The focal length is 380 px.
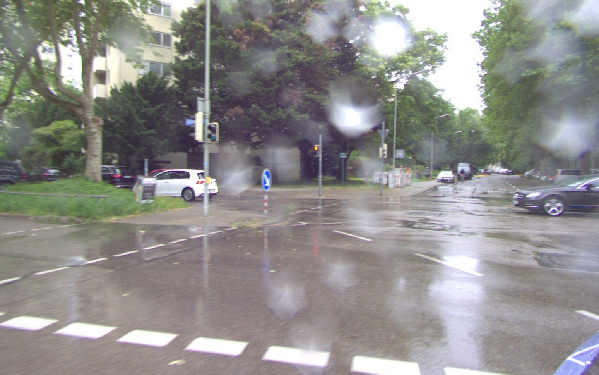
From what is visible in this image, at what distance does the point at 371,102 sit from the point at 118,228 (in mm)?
23756

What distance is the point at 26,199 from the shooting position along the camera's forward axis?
11.7 m

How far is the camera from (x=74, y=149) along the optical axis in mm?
34661

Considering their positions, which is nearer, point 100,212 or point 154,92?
point 100,212

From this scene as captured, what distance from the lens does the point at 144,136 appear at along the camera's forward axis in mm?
27258

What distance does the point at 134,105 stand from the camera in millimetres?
27332

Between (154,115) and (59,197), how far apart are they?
58.2ft

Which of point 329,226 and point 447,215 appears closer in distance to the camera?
point 329,226

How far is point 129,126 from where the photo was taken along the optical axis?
2739 centimetres

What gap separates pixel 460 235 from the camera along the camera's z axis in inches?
355

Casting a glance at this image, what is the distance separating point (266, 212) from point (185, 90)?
20.7 m

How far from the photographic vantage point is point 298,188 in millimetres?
25747

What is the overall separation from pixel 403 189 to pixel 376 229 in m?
19.2

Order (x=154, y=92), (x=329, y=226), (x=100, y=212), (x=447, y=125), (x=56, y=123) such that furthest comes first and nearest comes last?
(x=447, y=125) > (x=56, y=123) > (x=154, y=92) > (x=100, y=212) > (x=329, y=226)

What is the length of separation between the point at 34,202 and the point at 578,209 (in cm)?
1812

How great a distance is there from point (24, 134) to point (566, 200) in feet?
184

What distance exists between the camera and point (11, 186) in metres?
14.6

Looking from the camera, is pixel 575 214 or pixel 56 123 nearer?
pixel 575 214

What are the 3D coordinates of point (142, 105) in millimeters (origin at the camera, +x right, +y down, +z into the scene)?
(-11745, -5855, 27645)

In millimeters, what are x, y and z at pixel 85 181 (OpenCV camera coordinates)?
(-9001, -238, 15531)

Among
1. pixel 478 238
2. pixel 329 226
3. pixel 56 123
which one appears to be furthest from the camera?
pixel 56 123

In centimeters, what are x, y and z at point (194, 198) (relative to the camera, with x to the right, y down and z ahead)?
(-476, 47, 1715)

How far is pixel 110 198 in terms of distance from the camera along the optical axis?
11.9 metres
